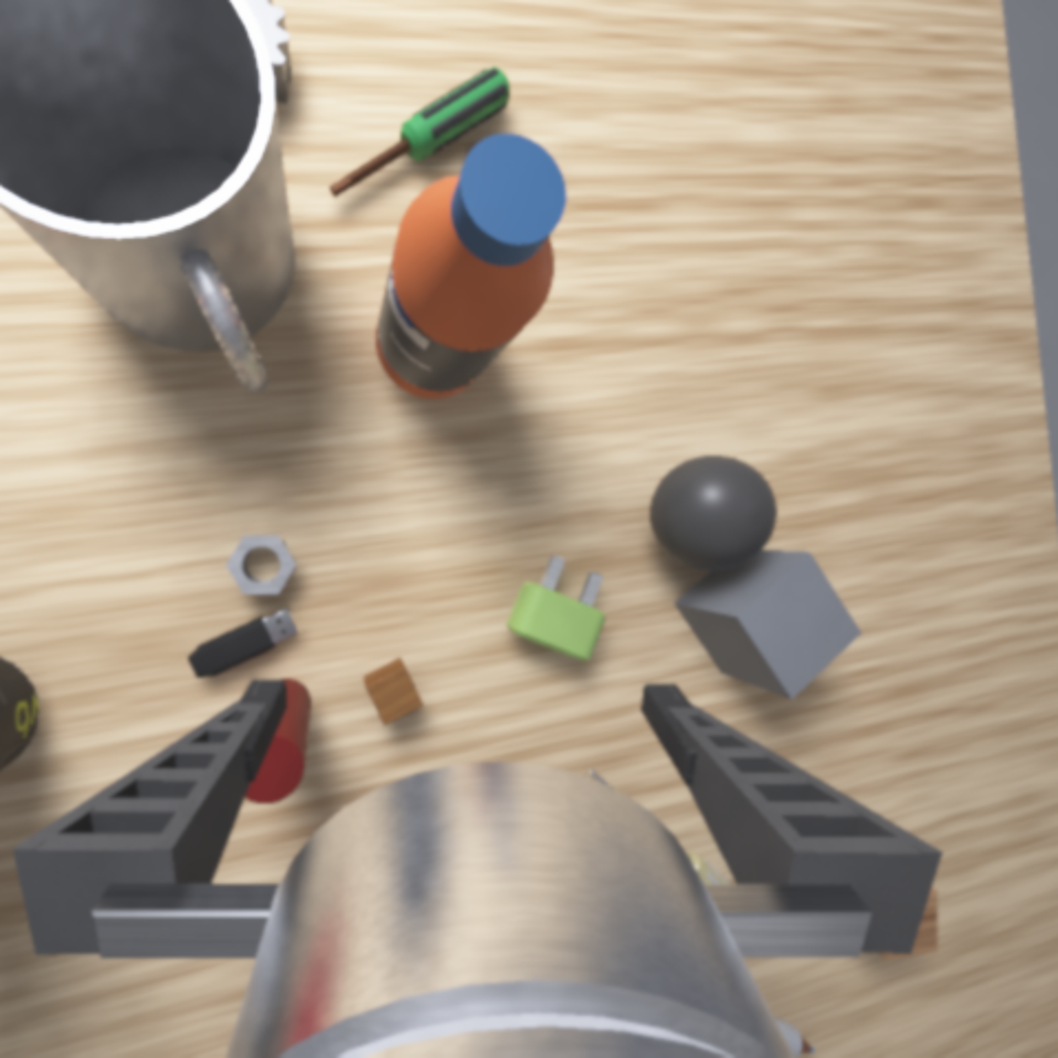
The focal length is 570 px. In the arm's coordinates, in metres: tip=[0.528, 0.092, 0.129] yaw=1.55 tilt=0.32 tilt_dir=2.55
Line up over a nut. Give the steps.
Nut: at (248, 577)
Going straight down, the gripper lands at: (408, 625)
Offset right in the picture ≈ -0.074 m
Offset up in the picture ≈ 0.024 m
Picture right, in the arm's axes = (cos(yaw), sin(yaw)) = (cos(1.55), sin(1.55)) = (0.021, 1.000)
Picture up, in the arm's axes = (-sin(yaw), cos(yaw)) = (-1.000, 0.021)
Move = offset right × picture right + offset up × picture up = -0.074 × (0.021, 1.000) + 0.024 × (-1.000, 0.021) = (-0.026, -0.073) m
Goal = tip + move = (0.528, 0.092) + (-0.026, -0.073) = (0.502, 0.019) m
Distance to move = √((-0.026)² + (-0.073)²) = 0.077 m
Already lined up (within 0.02 m)? 0.077 ≥ 0.02, so no
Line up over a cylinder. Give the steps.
Cylinder: at (286, 749)
Going straight down, the gripper lands at: (408, 625)
Offset right in the picture ≈ -0.051 m
Offset up in the picture ≈ -0.029 m
Picture right, in the arm's axes = (cos(yaw), sin(yaw)) = (cos(1.55), sin(1.55)) = (0.021, 1.000)
Picture up, in the arm's axes = (-sin(yaw), cos(yaw)) = (-1.000, 0.021)
Move = offset right × picture right + offset up × picture up = -0.051 × (0.021, 1.000) + (-0.029) × (-1.000, 0.021) = (0.028, -0.052) m
Goal = tip + move = (0.528, 0.092) + (0.028, -0.052) = (0.556, 0.040) m
Distance to move = √(0.028² + (-0.052)²) = 0.059 m
Already lined up (within 0.02 m)? 0.059 ≥ 0.02, so no
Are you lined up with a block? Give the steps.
Block: at (392, 692)
Going straight down, the gripper lands at: (408, 625)
Offset right in the picture ≈ -0.009 m
Offset up in the picture ≈ -0.026 m
Picture right, in the arm's axes = (cos(yaw), sin(yaw)) = (cos(1.55), sin(1.55)) = (0.021, 1.000)
Picture up, in the arm's axes = (-sin(yaw), cos(yaw)) = (-1.000, 0.021)
Move = offset right × picture right + offset up × picture up = -0.009 × (0.021, 1.000) + (-0.026) × (-1.000, 0.021) = (0.026, -0.010) m
Goal = tip + move = (0.528, 0.092) + (0.026, -0.010) = (0.554, 0.082) m
Distance to move = √(0.026² + (-0.010)²) = 0.028 m
Lined up (within 0.02 m)? 0.028 ≥ 0.02, so no
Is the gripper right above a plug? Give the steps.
Plug: at (559, 615)
Going straight down, the gripper lands at: (408, 625)
Offset right in the picture ≈ 0.070 m
Offset up in the picture ≈ 0.007 m
Picture right, in the arm's axes = (cos(yaw), sin(yaw)) = (cos(1.55), sin(1.55)) = (0.021, 1.000)
Picture up, in the arm's axes = (-sin(yaw), cos(yaw)) = (-1.000, 0.021)
Move = offset right × picture right + offset up × picture up = 0.070 × (0.021, 1.000) + 0.007 × (-1.000, 0.021) = (-0.006, 0.070) m
Goal = tip + move = (0.528, 0.092) + (-0.006, 0.070) = (0.522, 0.162) m
Distance to move = √((-0.006)² + 0.070²) = 0.070 m
Lined up (within 0.02 m)? 0.070 ≥ 0.02, so no
